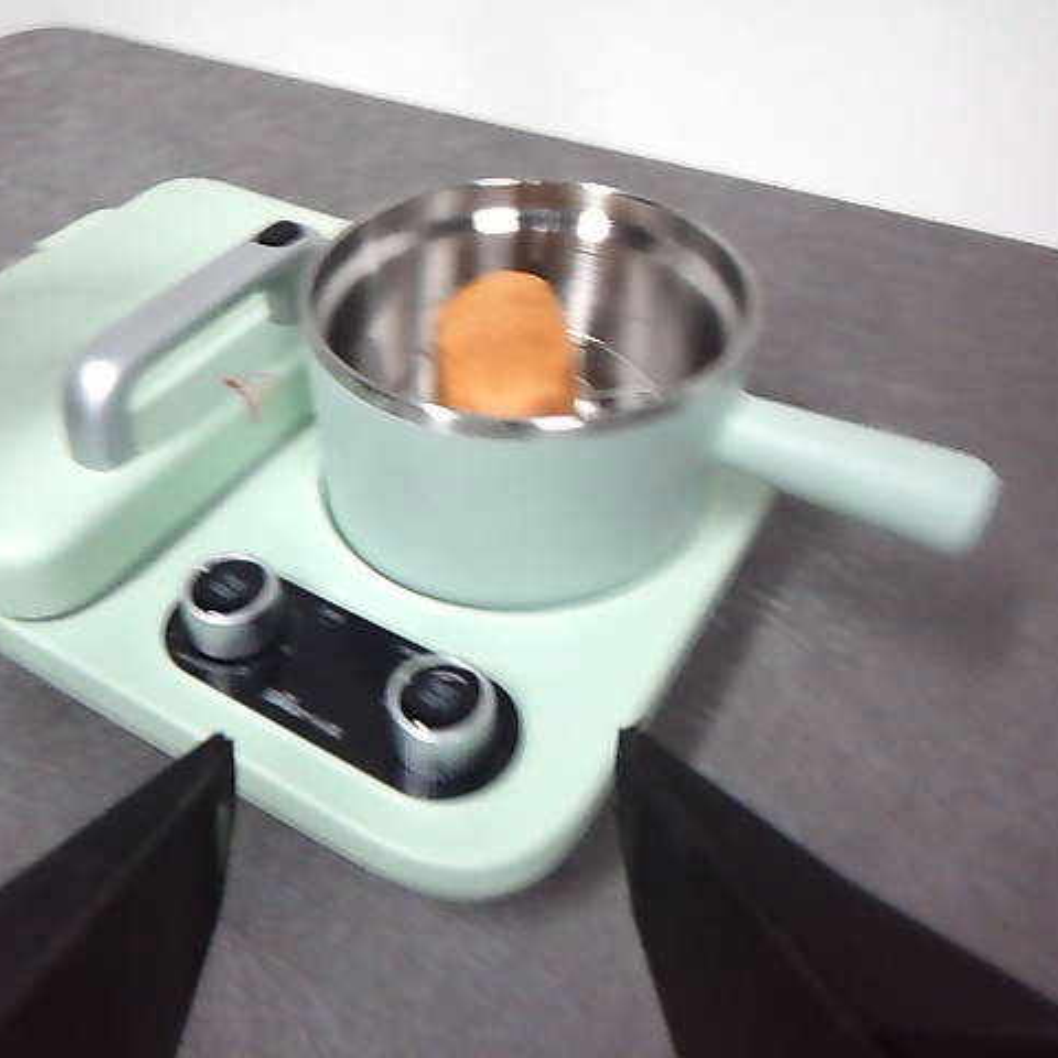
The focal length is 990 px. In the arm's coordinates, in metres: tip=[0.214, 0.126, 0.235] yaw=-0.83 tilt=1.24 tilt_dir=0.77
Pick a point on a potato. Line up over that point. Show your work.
Potato: at (503, 344)
Going straight down, the gripper lands: below the image
Gap right in the image ≈ 0.021 m
Gap up in the image ≈ 0.215 m
Image right, in the arm's axes = (cos(yaw), sin(yaw)) = (cos(-0.83), sin(-0.83)) = (0.675, -0.738)
Image up, in the arm's axes = (-sin(yaw), cos(yaw)) = (0.738, 0.675)
Move = gap right * image right + gap up * image up = 0.021 * (0.675, -0.738) + 0.215 * (0.738, 0.675) = (0.173, 0.130) m
New position = tip + move = (0.214, 0.126) + (0.173, 0.130) = (0.387, 0.256) m
Length of the move = sqrt(0.173^2 + 0.130^2) = 0.216 m
Lined up before moving (within 0.02 m)? 0.216 >= 0.02, so no
